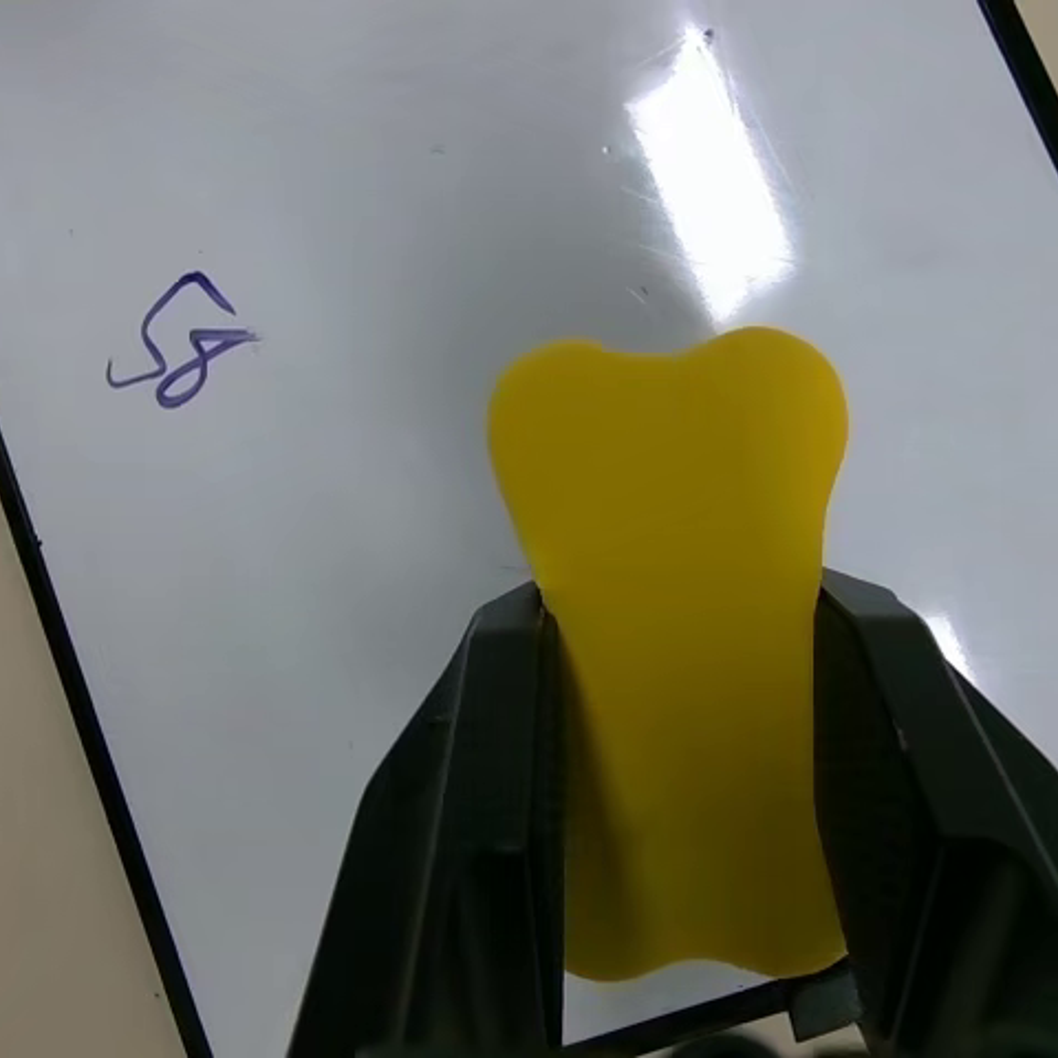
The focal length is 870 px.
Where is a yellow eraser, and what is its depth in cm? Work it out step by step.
Location: (662, 479)
Endpoints: (666, 355), (680, 957)
Span in the image = sqrt((680 - 666)^2 + (957 - 355)^2) = 602 px
True span: about 5.9 cm
Depth = focal length * true span / span in the image = 870 * 5.9 / 602 = 8.5 cm
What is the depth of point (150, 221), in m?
0.161
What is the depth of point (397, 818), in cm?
6.5
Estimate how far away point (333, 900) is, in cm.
6.1
